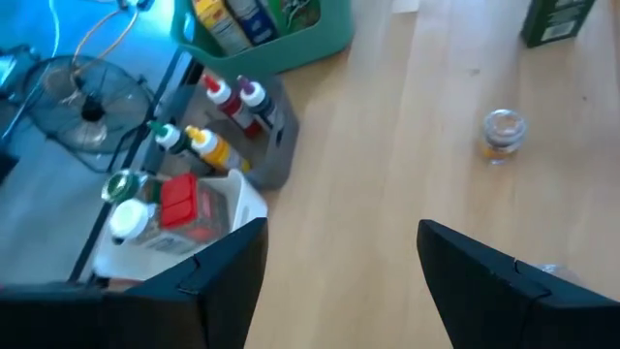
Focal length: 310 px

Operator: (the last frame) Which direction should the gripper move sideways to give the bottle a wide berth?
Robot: right
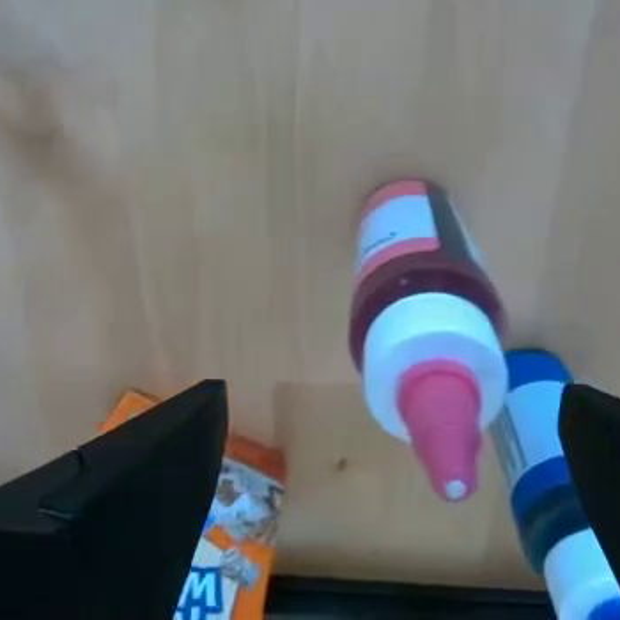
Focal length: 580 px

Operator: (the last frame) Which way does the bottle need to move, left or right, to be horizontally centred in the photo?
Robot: left
